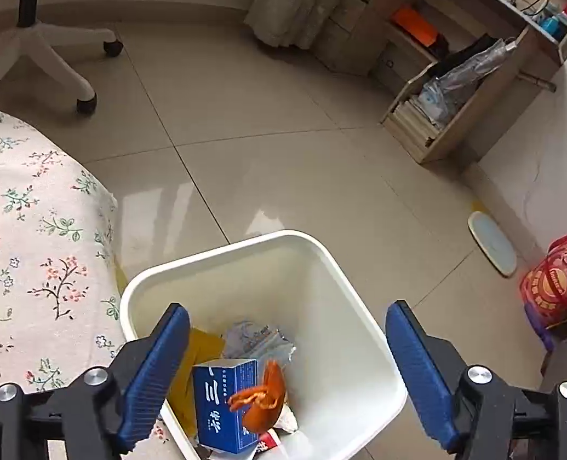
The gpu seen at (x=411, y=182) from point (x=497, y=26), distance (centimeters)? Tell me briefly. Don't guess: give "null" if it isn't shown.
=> null
Which one is more distant from the lens: point (x=517, y=284) or the blue box? Tell me briefly. Don't guess: give "null" if it isn't shown.
=> I'd go with point (x=517, y=284).
Point (x=358, y=44) is how far from the camera (centimeters)? Tell me briefly.
=> Approximately 134 cm.
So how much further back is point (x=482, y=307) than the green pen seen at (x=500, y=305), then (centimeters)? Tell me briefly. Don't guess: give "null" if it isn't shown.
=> null
